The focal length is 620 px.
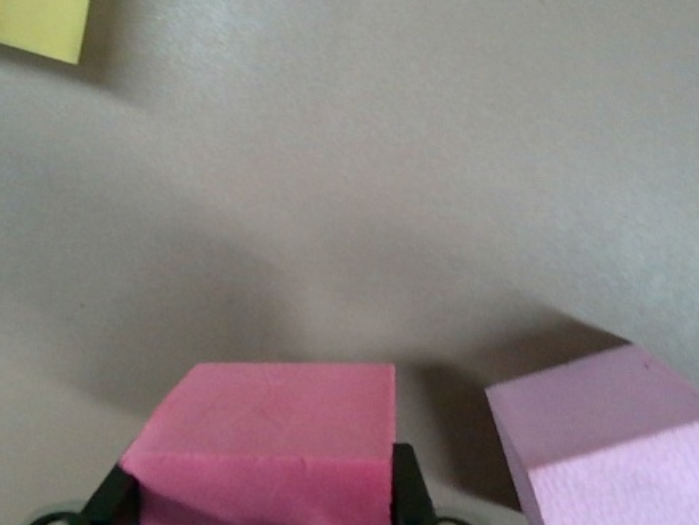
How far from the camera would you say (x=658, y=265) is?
0.789 ft

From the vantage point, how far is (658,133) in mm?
230

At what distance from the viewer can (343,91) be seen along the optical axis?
8.88 inches

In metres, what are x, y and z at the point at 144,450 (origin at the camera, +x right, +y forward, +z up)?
(-0.043, 0.128, -0.040)

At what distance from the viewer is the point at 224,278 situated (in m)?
0.24

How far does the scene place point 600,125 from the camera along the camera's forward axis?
0.752ft

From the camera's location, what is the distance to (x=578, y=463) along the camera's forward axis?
0.19 m

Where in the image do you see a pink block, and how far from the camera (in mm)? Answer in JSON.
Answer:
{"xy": [634, 474], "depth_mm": 190}

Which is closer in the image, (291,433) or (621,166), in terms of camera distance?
(291,433)

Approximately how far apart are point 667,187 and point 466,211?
0.242 feet

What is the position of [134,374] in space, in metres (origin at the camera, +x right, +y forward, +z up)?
(-0.088, 0.247, -0.046)

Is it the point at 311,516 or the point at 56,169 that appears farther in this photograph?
the point at 56,169

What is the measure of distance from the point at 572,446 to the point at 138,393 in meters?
0.16

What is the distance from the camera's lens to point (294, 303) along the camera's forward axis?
0.24m

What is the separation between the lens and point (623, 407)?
206 millimetres

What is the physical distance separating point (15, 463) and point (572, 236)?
0.25 m

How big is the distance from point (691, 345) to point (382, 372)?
0.15 metres

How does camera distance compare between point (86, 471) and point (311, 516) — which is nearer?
point (311, 516)
